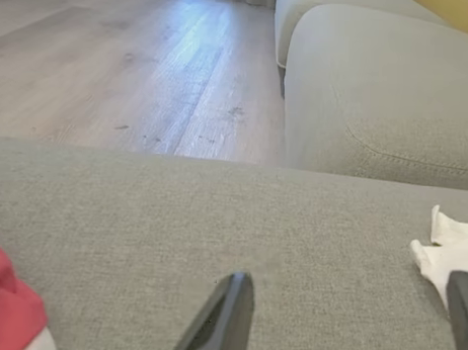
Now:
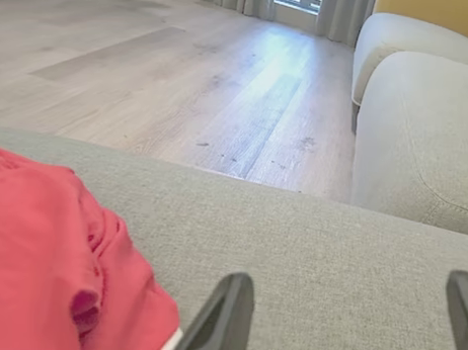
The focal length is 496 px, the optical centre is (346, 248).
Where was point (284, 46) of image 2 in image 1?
[199, 14]
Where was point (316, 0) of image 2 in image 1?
out of view
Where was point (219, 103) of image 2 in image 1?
[135, 82]
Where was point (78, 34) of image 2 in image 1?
out of view
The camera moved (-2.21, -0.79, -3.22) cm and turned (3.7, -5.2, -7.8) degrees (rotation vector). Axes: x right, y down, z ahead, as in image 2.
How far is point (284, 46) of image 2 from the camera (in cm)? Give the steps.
Same point in image 1: (199, 14)
Lens distortion: small
With the camera's turn undone = (199, 14) rotated by (-3.7, 5.2, 7.8) degrees = (279, 42)
Parallax in x = 279 - 284 = -5 px, too small to triangulate
Depth ≈ 276.9 cm
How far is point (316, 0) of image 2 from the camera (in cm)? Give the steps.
Same point in image 1: out of view, so can't triangulate
Depth ≈ 347.0 cm
